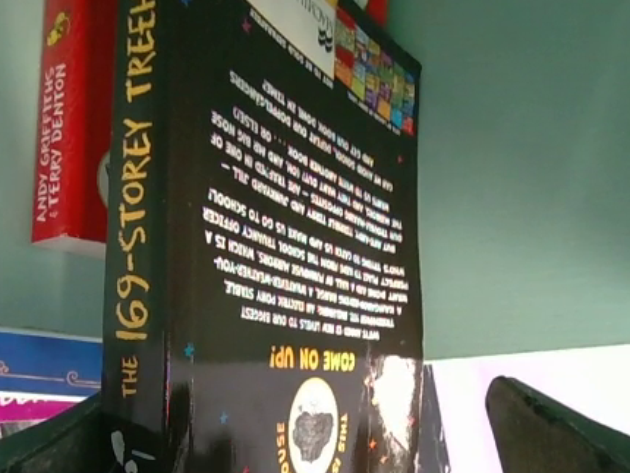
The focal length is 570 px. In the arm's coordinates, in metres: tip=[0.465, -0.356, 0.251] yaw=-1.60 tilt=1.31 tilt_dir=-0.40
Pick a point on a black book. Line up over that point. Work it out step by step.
Black book: pixel (264, 322)
Going straight down, the gripper lands at: (295, 389)
Error right in the image ≈ -0.017 m
Error up in the image ≈ 0.014 m
Image right, in the arm's axes = (cos(yaw), sin(yaw)) = (cos(-1.60), sin(-1.60)) = (-0.029, -1.000)
Image up, in the arm's axes = (-sin(yaw), cos(yaw)) = (1.000, -0.029)
Move = error right × image right + error up × image up = -0.017 × (-0.029, -1.000) + 0.014 × (1.000, -0.029) = (0.014, 0.017) m
New position = tip + move = (0.465, -0.356) + (0.014, 0.017) = (0.479, -0.339) m
Distance to move = √(0.014² + 0.017²) = 0.022 m
Lined up to begin with (within 0.02 m)? 0.022 ≥ 0.02, so no
